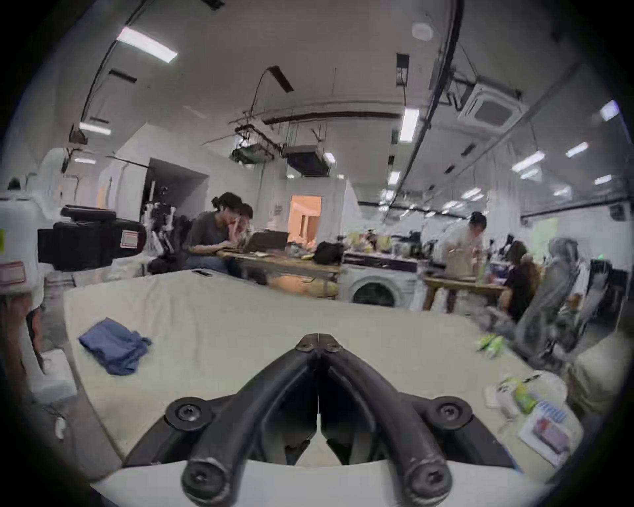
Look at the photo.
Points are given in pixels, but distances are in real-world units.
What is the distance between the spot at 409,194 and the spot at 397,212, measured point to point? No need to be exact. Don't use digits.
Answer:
three feet
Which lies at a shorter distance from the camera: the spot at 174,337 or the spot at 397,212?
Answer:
the spot at 174,337
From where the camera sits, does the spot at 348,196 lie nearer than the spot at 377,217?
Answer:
yes
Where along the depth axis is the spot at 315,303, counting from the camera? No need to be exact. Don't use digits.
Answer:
three feet
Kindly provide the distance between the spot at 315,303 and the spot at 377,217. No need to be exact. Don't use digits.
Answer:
twenty-five feet
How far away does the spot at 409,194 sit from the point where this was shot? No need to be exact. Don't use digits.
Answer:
twenty-five feet
